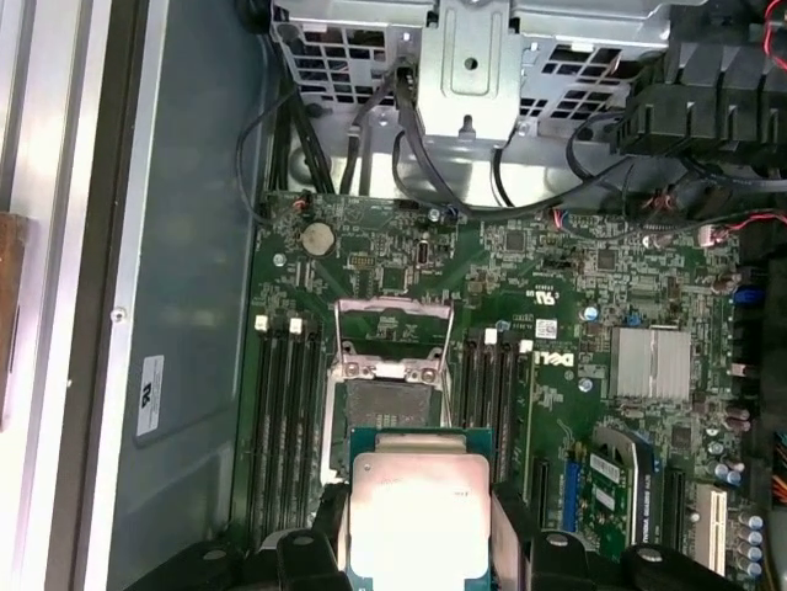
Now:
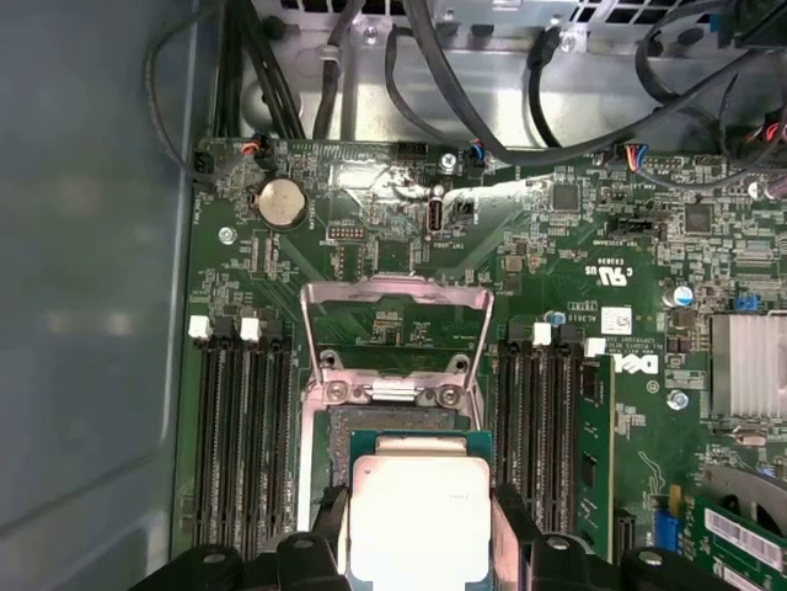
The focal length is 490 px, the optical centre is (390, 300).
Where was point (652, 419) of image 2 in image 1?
[568, 397]
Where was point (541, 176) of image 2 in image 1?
[498, 226]
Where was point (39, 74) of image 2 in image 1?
[194, 177]
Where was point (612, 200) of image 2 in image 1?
[547, 244]
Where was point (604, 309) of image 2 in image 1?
[538, 320]
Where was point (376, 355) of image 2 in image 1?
[379, 346]
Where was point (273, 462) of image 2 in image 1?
[306, 417]
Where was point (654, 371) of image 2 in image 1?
[571, 364]
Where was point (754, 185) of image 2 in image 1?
[646, 237]
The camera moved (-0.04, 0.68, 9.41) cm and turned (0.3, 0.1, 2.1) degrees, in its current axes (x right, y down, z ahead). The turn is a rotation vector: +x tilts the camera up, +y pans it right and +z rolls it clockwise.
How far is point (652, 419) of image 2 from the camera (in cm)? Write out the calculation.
Match in image 1: (568, 397)
Lens distortion: small
Corrected for the turn = (568, 397) rotated by (-0.3, -0.1, -2.1) degrees = (571, 393)
Shift in x = 571 - 652 = -81 px
Pixels from centre = 571 - 390 = 181 px
Depth = (focal length · move right - pixels from centre · move ahead) / shift = (490 · (-0.04) - 181 · 9.41) / (-81) = (-19.6 - 1703.21) / (-81) = -1722.81 / (-81) = 21.3 cm
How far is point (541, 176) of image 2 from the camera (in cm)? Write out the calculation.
Match in image 1: (498, 226)
Lens distortion: small
Corrected for the turn = (498, 226) rotated by (-0.3, -0.1, -2.1) degrees = (494, 225)
Shift in y = 225 - 176 = 49 px
Pixels from centre = 225 - 300 = -75 px
Depth = (focal length · move down - pixels from centre · move ahead) / shift = (490 · 0.68 - (-75) · 9.41) / 49 = (333.2 - (-705.75)) / 49 = 1038.95 / 49 = 21.2 cm
